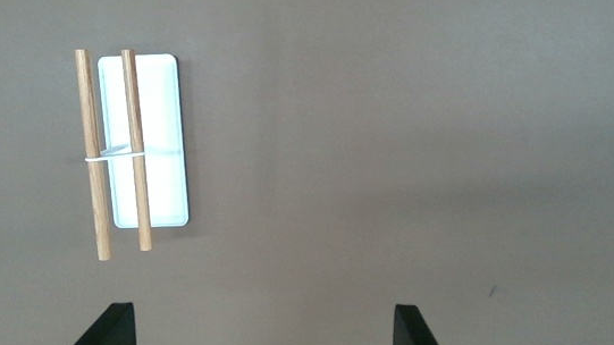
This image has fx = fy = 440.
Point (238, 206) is 0.0 cm above the table.
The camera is 61.8 cm above the table.
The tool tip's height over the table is 46.6 cm.
